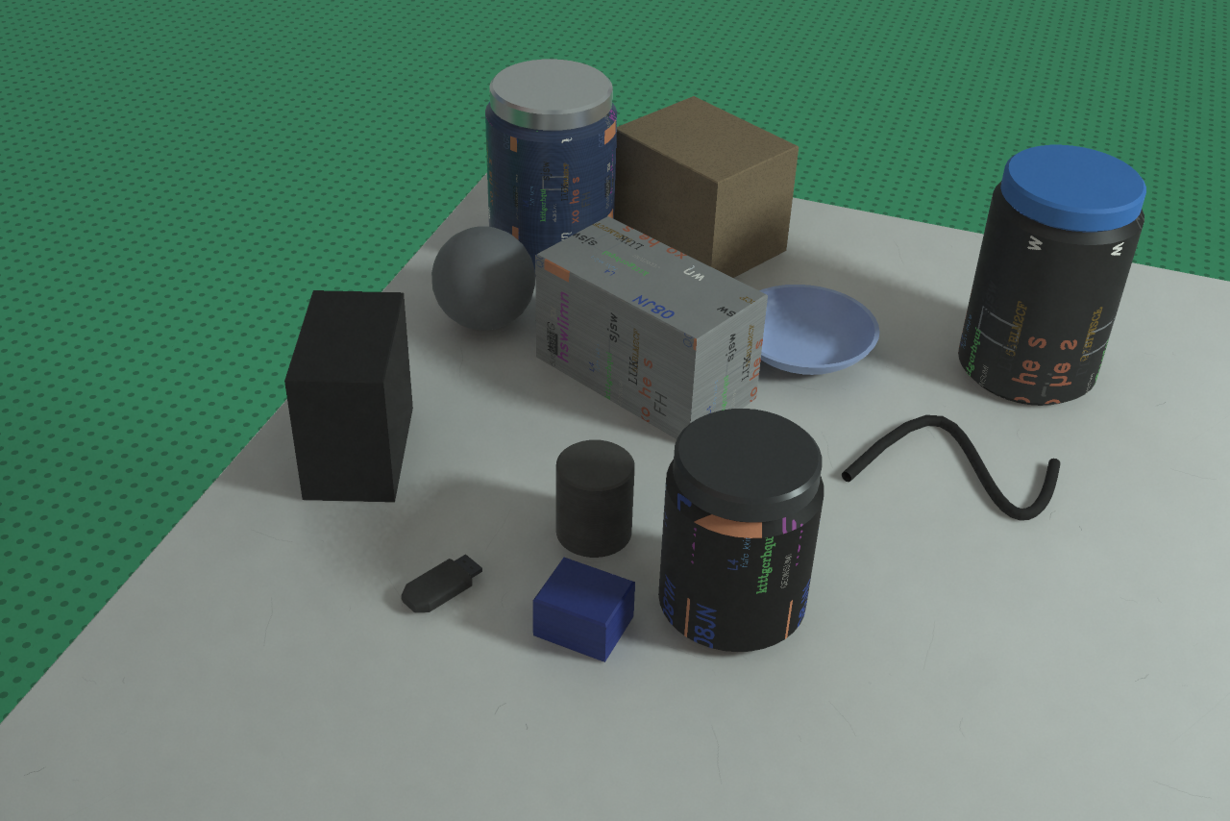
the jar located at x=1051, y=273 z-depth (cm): 80.1
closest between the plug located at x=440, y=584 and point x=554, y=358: plug located at x=440, y=584
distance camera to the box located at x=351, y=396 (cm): 73.3
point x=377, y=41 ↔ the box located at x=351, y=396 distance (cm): 276.9
